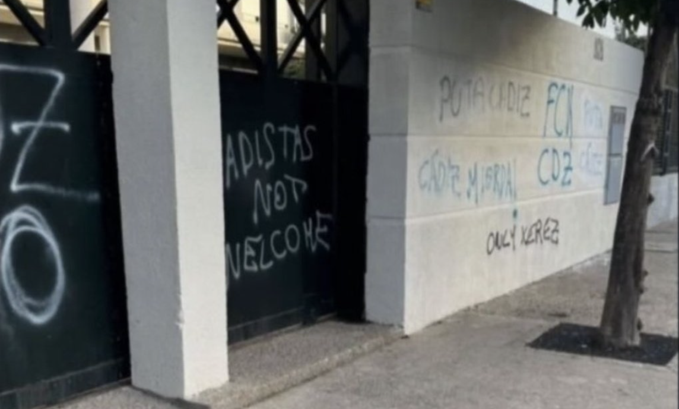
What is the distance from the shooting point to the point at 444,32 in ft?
17.9

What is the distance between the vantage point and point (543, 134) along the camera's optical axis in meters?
7.36

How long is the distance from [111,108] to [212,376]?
1524 mm

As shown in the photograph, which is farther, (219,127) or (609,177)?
(609,177)

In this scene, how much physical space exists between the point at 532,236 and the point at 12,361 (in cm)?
529

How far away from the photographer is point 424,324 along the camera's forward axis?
18.2 feet

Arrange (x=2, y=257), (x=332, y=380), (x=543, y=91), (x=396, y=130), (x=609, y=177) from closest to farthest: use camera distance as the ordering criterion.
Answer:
(x=2, y=257) → (x=332, y=380) → (x=396, y=130) → (x=543, y=91) → (x=609, y=177)

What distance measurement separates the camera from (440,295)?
5742mm

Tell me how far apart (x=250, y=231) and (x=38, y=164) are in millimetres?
1506

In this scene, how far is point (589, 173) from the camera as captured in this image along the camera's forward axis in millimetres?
8656

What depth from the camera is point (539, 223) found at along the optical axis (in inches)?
291

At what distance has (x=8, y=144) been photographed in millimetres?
3264

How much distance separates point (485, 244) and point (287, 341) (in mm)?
2381

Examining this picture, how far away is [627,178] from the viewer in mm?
4992

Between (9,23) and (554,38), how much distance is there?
18.3 ft

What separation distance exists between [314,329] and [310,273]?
0.40 meters

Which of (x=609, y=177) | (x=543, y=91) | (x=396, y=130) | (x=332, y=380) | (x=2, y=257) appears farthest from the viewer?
(x=609, y=177)

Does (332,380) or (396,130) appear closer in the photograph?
(332,380)

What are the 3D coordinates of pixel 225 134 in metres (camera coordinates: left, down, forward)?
(0.70, -0.43, 4.34)

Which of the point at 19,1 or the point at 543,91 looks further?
the point at 543,91

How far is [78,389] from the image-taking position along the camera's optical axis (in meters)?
3.64

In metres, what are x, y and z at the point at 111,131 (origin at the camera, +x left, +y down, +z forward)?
(1.20, -0.38, 3.74)

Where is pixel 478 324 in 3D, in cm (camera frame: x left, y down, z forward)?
(-111, 96, 570)
